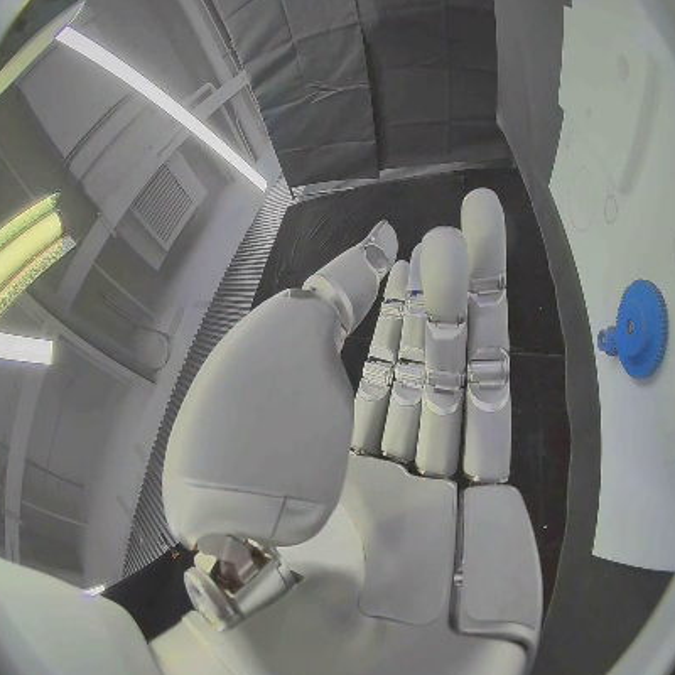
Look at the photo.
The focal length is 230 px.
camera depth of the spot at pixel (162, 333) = 5 ft
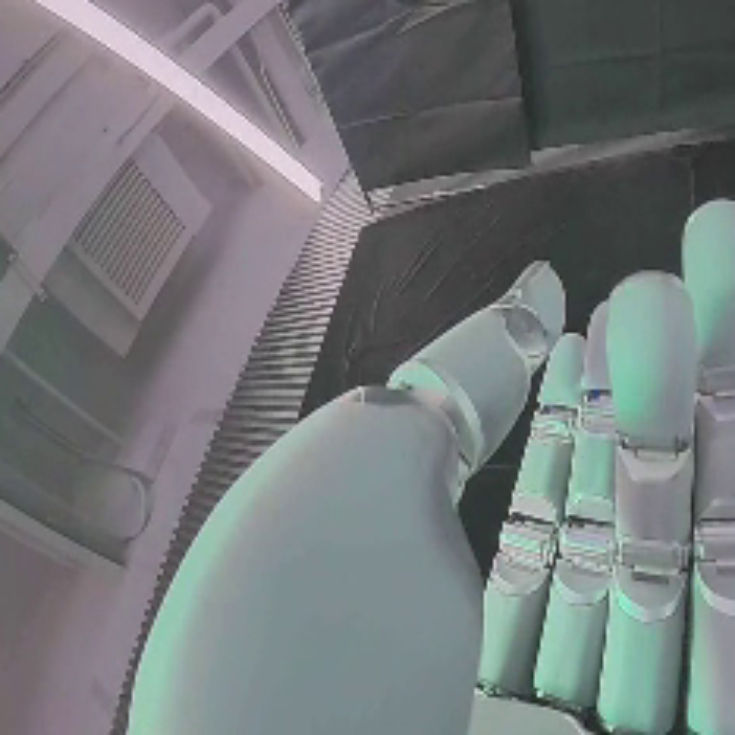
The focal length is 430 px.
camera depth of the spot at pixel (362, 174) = 5 ft
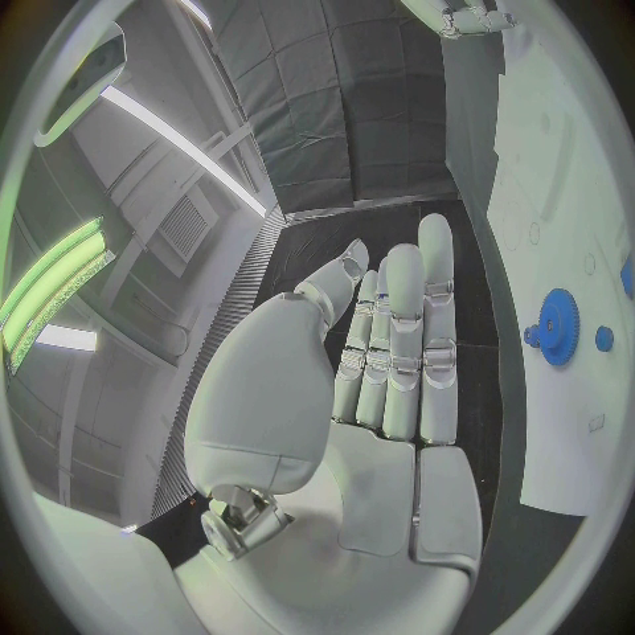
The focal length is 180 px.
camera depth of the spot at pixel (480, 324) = 2 ft
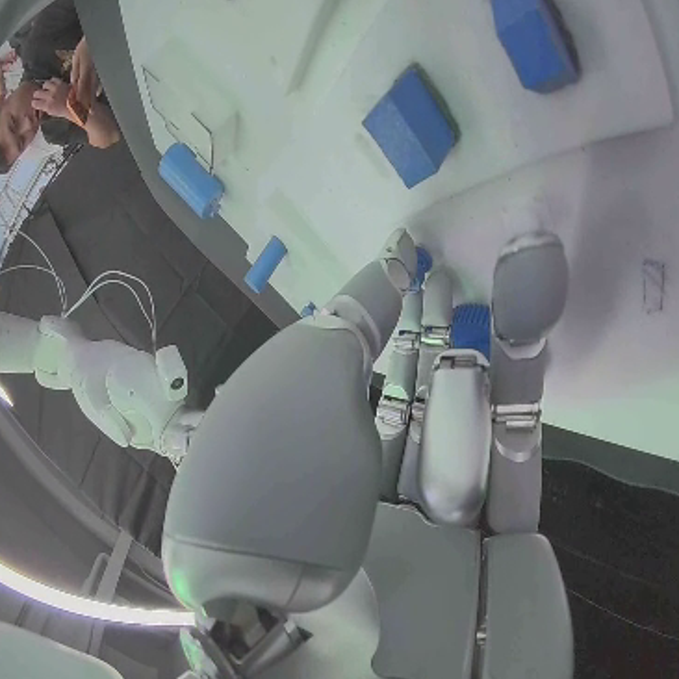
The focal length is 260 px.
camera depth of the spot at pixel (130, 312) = 3 ft
